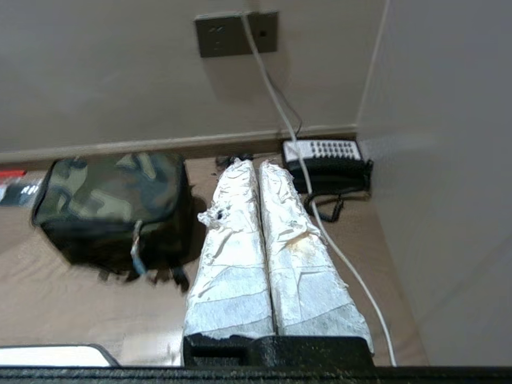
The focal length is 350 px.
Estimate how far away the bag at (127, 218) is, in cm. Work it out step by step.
True size ≈ 33.7 cm
Edges: (33, 211), (192, 223)
Size in the image = √((192 − 33)² + (223 − 211)²) = 159 px
Depth = focal length × true size ÷ size in the image = 350 × 33.7 ÷ 159 = 74.2 cm
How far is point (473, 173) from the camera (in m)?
0.47
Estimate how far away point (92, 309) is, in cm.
75.8
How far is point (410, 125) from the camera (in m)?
0.64
